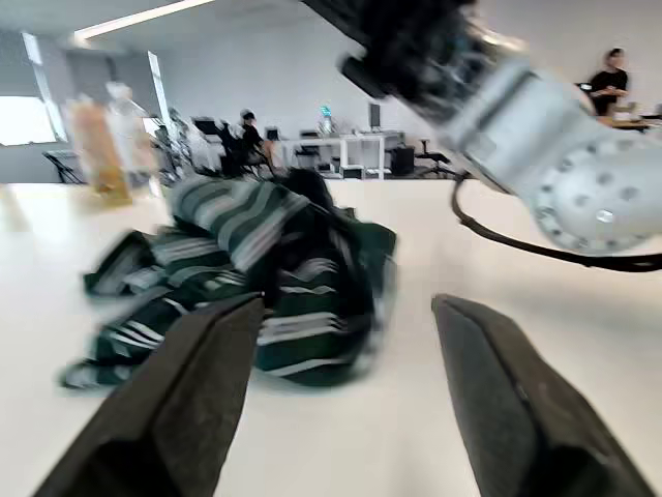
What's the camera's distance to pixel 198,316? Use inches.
3.0in.
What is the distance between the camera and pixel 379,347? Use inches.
7.6in.
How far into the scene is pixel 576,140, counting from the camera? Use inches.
6.3in.
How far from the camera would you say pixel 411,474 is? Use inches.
4.8in.
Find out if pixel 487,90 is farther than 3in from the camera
Yes.
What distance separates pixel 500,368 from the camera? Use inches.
2.4in.
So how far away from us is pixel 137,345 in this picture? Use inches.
6.7in.
